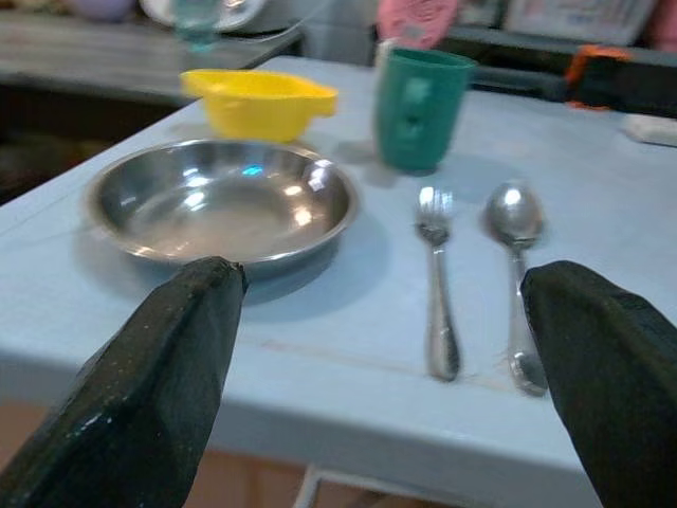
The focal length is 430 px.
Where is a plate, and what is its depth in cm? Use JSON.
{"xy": [217, 201], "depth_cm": 29.5}
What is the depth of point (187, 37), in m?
0.744
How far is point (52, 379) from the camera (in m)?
0.180
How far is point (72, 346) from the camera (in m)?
0.183
